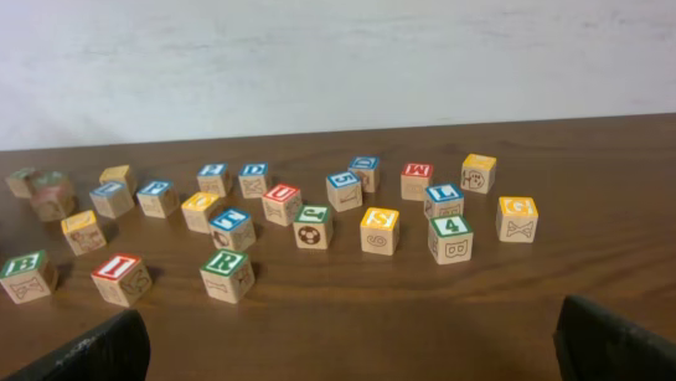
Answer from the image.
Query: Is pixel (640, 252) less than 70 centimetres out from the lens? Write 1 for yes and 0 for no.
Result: 1
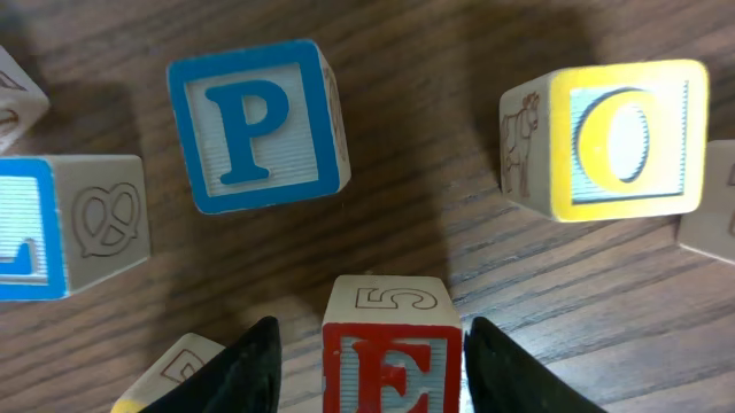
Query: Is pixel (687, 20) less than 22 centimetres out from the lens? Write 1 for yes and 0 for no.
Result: 1
